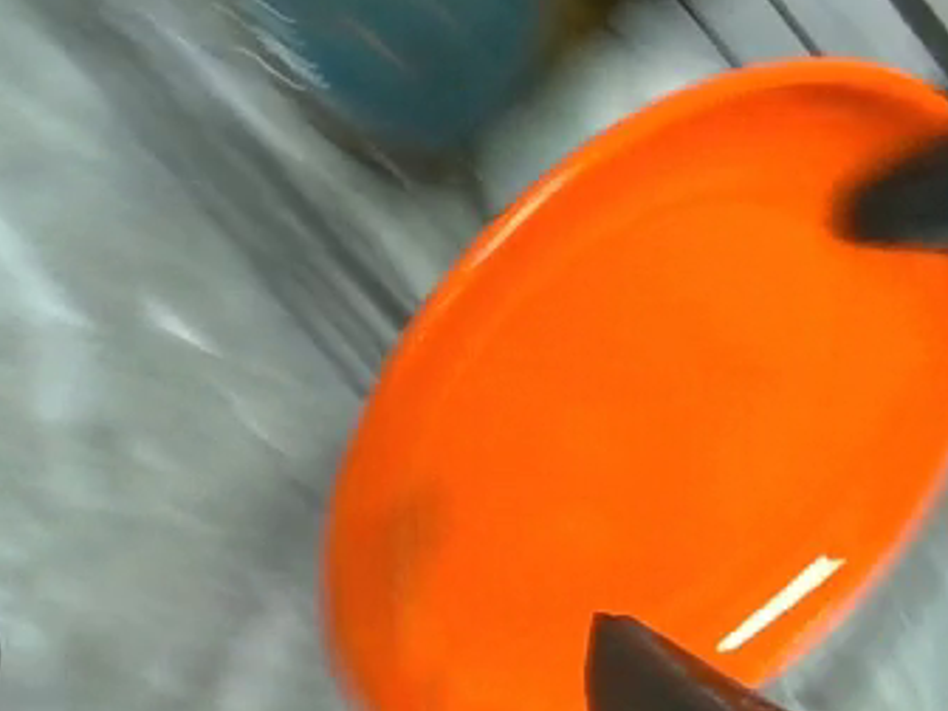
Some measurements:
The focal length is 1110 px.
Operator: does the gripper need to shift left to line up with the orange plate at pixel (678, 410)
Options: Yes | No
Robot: No
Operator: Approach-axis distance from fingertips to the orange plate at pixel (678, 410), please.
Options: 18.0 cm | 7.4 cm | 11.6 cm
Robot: 7.4 cm
